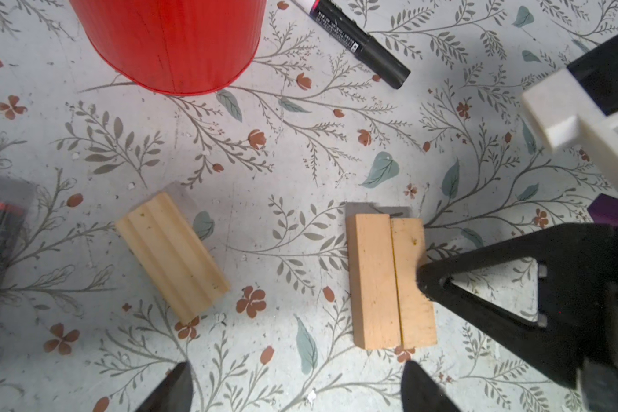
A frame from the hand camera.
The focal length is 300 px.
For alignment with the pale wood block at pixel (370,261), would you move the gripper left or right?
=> right
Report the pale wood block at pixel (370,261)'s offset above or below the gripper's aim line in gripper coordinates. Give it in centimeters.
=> The TCP, moving up or down in the end effector's frame to center on the pale wood block at pixel (370,261), needs to go 2 centimeters down.
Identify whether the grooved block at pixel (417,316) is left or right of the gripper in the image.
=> From what I can see, right.
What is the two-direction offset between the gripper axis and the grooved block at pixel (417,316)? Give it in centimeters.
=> To center the grooved block at pixel (417,316) on the tool axis, the gripper moves 8 centimeters right and 5 centimeters down.
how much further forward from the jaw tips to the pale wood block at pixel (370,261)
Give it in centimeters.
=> Around 9 centimeters forward.
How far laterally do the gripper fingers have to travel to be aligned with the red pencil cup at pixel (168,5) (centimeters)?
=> About 5 centimeters left.
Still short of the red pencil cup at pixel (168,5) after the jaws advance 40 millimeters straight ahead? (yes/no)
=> Yes
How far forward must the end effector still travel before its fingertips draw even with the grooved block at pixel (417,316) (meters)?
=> The grooved block at pixel (417,316) is 0.07 meters ahead.
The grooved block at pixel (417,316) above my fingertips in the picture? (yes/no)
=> Yes.
